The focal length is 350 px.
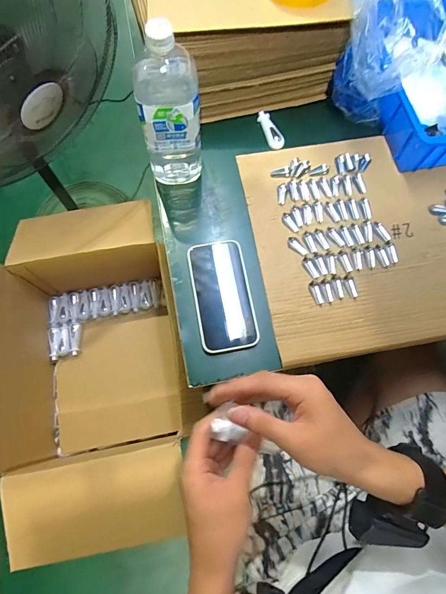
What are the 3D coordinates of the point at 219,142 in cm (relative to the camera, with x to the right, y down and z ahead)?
(-0.6, -26.3, 60.1)

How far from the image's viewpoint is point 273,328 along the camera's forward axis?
0.504 meters

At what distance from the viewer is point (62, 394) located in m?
0.805

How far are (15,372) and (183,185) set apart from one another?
480 mm

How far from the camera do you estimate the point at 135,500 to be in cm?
57.0

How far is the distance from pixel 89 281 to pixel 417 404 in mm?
775

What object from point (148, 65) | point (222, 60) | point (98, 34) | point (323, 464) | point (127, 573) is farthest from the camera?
point (127, 573)

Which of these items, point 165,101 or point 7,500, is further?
point 7,500

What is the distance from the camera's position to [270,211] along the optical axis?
0.555 metres

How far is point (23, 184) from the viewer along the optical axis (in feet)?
4.360

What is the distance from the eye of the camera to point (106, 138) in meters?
1.573

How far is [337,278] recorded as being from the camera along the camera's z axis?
52.6 centimetres

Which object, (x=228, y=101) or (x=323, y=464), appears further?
(x=228, y=101)

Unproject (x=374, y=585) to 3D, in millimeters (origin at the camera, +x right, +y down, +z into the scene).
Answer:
(150, 286, 348)

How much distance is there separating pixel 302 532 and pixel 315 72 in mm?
709

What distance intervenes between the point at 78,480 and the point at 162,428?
0.899ft

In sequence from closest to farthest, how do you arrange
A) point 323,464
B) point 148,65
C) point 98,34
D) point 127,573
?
point 323,464 < point 148,65 < point 98,34 < point 127,573

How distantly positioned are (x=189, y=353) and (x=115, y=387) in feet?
1.394

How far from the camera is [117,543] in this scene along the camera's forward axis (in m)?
0.576

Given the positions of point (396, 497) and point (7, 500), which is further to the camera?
point (7, 500)

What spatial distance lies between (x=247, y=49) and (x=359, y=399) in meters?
0.659

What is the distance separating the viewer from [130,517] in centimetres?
57.2

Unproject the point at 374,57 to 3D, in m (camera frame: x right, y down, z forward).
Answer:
(0.206, -0.324, 0.477)
